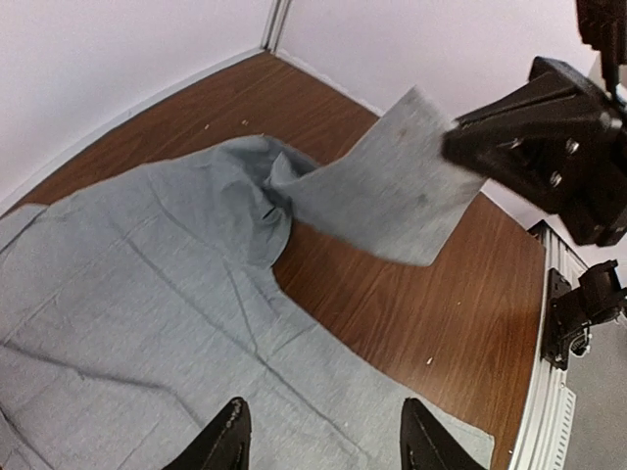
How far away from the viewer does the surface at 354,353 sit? Roughly 33.6 cm
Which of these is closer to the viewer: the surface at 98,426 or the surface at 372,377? The surface at 98,426
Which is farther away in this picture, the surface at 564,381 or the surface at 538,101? The surface at 564,381
